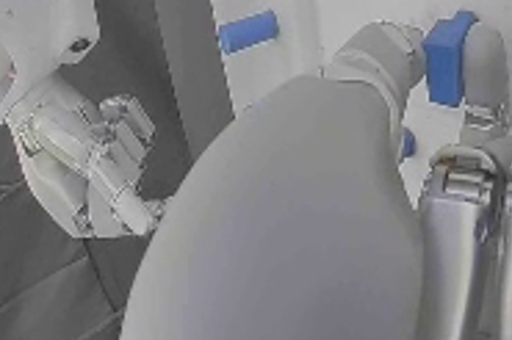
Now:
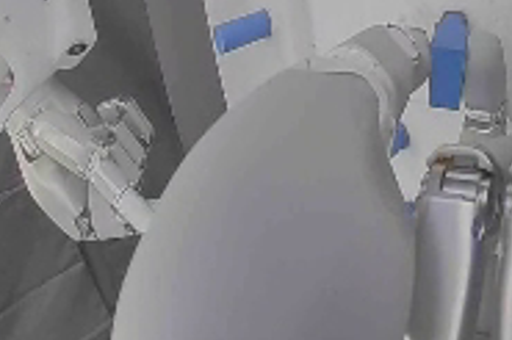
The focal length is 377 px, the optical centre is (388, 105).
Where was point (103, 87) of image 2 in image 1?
[106, 84]
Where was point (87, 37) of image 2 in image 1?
[90, 34]
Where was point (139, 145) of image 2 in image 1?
[140, 144]
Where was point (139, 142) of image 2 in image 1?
[140, 141]
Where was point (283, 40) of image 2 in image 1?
[290, 41]
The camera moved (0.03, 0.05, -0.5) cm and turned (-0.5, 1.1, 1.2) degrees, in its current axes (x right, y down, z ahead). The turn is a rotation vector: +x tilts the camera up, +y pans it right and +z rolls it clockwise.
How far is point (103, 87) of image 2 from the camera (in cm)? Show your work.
In image 1: (106, 84)
Lens distortion: too large to triangulate
Depth by eye: about 97.0 cm
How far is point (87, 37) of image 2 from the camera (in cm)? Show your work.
In image 1: (90, 34)
Lens distortion: too large to triangulate
Depth by eye: about 24.3 cm
